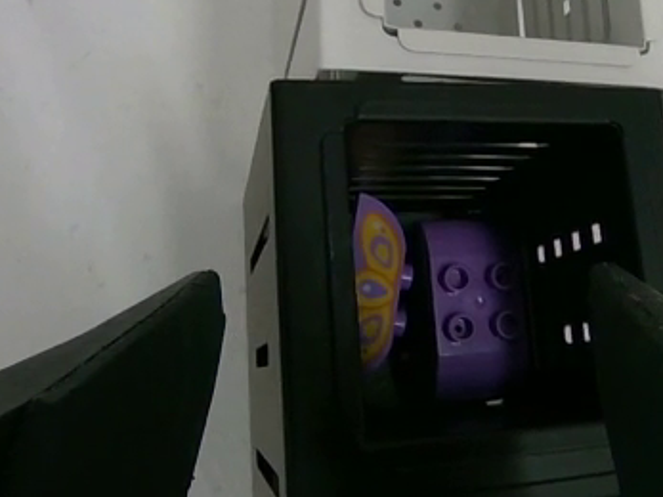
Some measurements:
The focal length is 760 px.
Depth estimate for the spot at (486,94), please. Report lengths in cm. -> Approximately 18.8 cm.
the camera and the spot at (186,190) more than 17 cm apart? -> Yes.
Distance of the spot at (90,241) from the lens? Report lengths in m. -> Approximately 0.294 m.
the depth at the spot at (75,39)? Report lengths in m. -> Approximately 0.305 m.
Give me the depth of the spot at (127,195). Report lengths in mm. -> Approximately 299 mm.
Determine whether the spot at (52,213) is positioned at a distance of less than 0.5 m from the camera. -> Yes.
